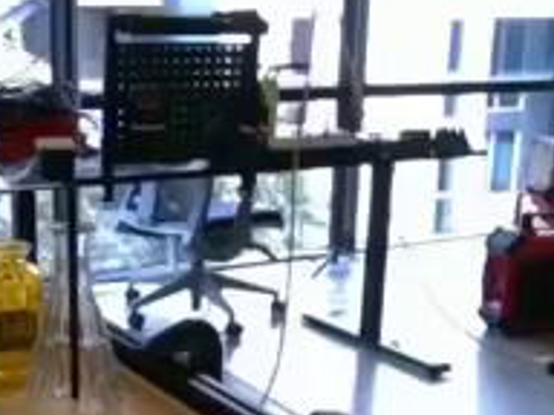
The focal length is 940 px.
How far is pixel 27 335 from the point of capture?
2.274ft

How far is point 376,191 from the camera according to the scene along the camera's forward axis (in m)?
3.562

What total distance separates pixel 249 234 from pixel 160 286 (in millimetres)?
407

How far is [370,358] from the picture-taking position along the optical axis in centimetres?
360.2

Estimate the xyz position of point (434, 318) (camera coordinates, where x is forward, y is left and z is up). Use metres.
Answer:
(4.042, -0.619, -0.464)

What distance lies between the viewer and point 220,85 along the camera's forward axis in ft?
8.882

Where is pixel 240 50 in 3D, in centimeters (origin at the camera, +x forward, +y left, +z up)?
(272.0, 11.3, 43.7)

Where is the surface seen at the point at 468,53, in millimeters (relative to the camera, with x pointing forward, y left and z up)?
(4814, -865, 715)

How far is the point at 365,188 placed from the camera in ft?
12.312

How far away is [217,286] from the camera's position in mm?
3689

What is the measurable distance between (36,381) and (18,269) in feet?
0.318

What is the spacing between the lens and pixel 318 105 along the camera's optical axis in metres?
4.328

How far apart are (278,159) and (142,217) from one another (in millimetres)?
837

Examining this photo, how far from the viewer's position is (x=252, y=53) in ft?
9.025

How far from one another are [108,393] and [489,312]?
3534 millimetres

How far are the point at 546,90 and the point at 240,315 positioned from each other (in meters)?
2.214

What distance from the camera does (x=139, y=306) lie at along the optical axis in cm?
358.0

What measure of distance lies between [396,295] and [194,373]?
3413mm
